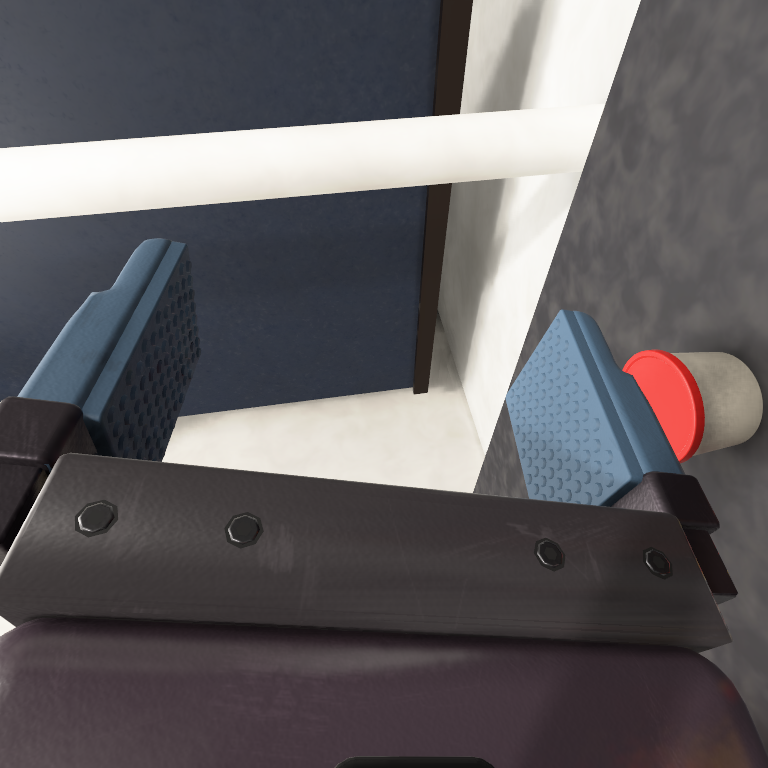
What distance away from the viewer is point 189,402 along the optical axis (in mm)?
4141

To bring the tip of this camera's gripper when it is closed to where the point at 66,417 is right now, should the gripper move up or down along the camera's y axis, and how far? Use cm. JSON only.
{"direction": "down", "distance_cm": 2.0}

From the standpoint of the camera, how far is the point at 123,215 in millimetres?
2712

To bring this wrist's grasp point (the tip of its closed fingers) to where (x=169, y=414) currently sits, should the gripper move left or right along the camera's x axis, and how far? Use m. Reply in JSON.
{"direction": "left", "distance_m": 0.048}

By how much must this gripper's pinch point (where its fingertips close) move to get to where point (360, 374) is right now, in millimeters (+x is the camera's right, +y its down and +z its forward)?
(-209, -71, 4067)

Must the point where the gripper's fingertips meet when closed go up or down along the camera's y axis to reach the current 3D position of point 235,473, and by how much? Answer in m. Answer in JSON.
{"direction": "down", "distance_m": 0.027}

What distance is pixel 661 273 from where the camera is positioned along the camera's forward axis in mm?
531

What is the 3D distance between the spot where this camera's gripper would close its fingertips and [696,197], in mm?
495

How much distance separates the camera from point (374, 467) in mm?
4452

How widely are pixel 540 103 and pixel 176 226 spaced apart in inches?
87.71

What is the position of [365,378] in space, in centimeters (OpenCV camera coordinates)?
(-16.9, -5.0, 425.4)

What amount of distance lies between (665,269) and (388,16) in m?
2.295

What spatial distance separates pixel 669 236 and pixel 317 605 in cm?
58.9

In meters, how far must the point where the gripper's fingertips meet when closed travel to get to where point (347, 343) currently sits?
3.748

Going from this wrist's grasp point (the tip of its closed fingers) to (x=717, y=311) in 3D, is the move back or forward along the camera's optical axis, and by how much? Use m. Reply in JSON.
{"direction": "forward", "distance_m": 0.329}

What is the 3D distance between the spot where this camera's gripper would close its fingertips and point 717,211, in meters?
0.475

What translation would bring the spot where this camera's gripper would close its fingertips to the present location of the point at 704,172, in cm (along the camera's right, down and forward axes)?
(31.7, -19.2, 32.4)

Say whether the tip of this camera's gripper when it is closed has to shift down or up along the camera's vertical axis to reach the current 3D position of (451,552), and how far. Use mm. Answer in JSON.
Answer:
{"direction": "down", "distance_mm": 38}

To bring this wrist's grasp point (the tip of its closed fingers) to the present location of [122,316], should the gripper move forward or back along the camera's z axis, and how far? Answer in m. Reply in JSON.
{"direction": "back", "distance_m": 0.042}

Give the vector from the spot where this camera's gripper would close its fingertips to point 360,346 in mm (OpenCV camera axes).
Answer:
(-194, -301, 3775)
